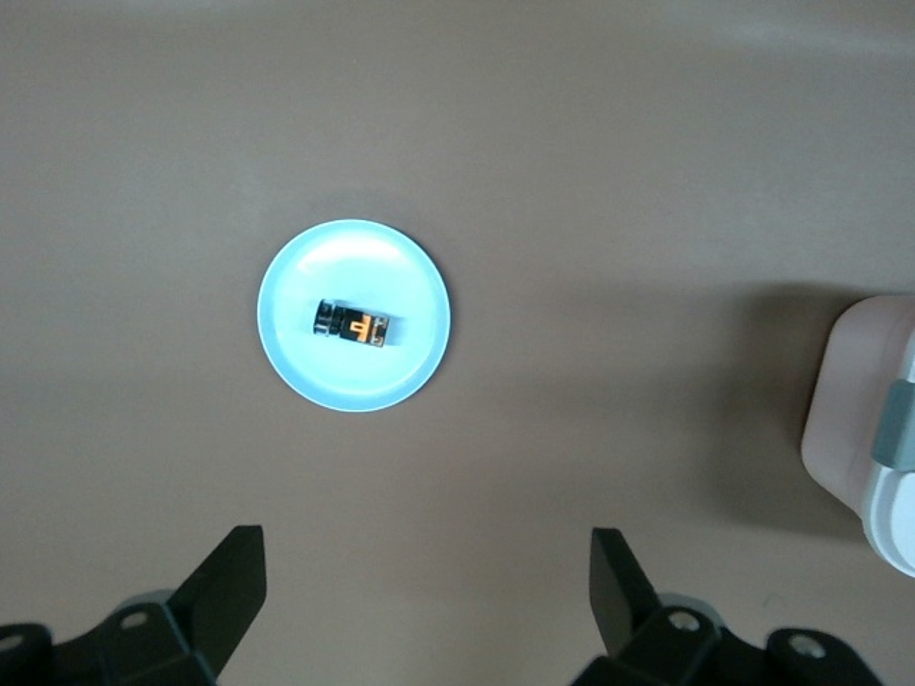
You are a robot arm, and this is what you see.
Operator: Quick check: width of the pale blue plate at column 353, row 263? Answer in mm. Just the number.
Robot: 187
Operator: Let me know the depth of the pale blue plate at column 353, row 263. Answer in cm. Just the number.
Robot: 53.4
